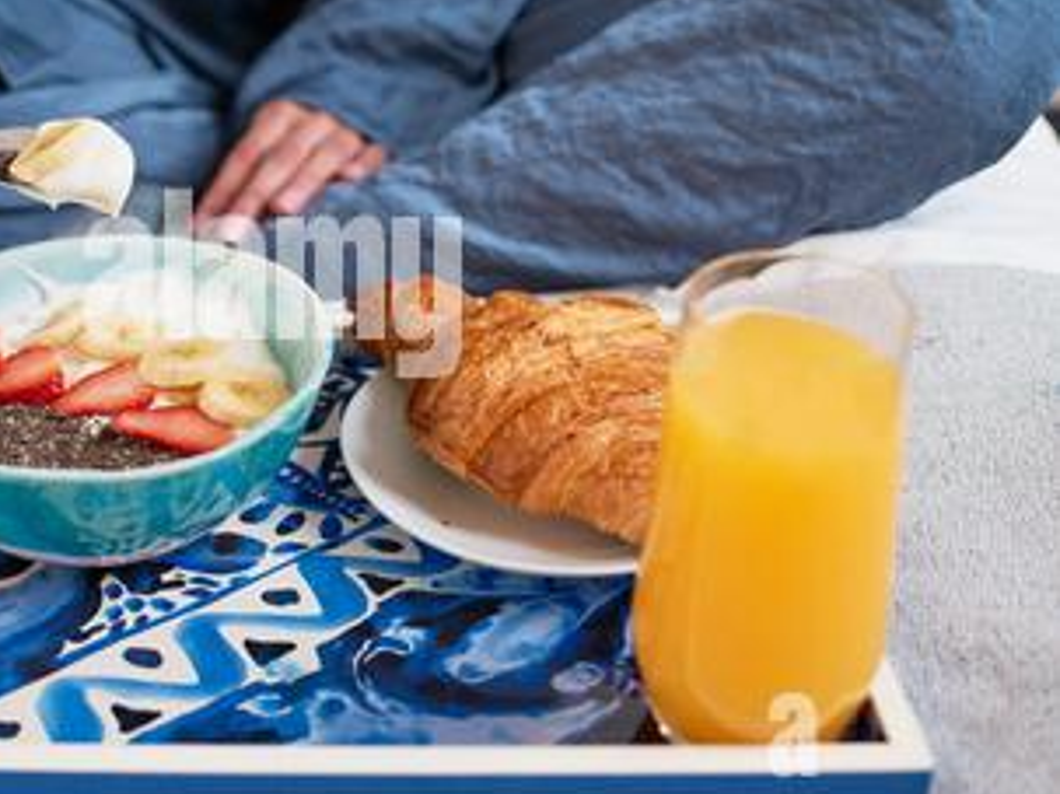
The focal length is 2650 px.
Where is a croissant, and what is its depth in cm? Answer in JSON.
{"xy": [536, 397], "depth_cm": 86.3}
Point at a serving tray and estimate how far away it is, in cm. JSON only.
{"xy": [243, 676], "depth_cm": 81.3}
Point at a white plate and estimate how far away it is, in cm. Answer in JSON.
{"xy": [460, 501], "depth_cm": 88.4}
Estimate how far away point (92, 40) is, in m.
1.23
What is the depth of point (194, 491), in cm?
82.6
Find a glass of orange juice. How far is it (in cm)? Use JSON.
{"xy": [774, 501], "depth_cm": 73.0}
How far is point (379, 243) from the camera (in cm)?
107.4
